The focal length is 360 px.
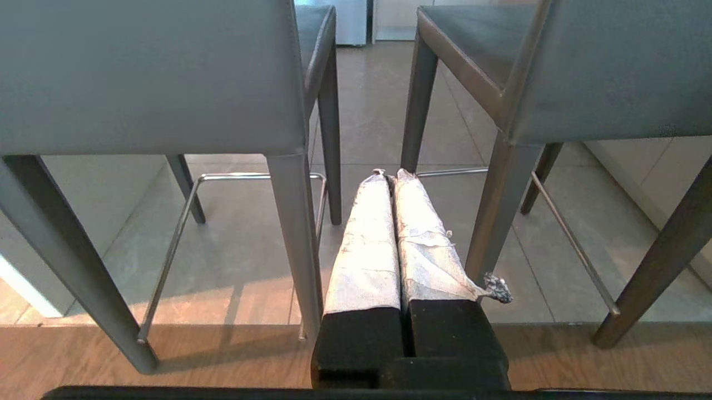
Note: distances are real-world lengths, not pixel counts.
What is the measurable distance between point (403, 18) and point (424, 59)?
1543mm

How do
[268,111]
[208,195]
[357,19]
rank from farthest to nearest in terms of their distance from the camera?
[357,19] → [208,195] → [268,111]

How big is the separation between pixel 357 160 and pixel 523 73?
0.942 m

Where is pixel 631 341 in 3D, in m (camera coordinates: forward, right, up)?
(0.787, 0.606, -0.304)

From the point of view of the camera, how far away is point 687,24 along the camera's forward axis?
325 mm

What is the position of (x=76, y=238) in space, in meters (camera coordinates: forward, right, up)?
(0.493, -0.391, -0.047)

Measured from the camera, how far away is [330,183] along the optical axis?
941 mm

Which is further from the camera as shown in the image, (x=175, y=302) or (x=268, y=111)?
(x=175, y=302)

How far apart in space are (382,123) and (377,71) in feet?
1.649

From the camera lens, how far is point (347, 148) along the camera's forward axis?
53.11 inches

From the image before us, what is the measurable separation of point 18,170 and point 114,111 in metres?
0.173

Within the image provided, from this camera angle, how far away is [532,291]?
2.890 feet

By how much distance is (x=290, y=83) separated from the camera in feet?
1.084

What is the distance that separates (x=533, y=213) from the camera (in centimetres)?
108.1

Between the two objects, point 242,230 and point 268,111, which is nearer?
point 268,111

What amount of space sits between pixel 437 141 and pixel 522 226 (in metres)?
0.488

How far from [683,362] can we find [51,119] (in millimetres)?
1145

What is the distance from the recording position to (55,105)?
337mm

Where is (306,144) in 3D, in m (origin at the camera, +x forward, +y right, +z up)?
(0.386, -0.055, 0.065)

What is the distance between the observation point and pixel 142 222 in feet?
3.453

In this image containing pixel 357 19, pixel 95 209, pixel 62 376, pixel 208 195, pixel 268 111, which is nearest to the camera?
pixel 268 111

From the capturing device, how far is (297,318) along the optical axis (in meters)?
0.831

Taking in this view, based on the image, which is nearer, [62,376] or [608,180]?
[62,376]
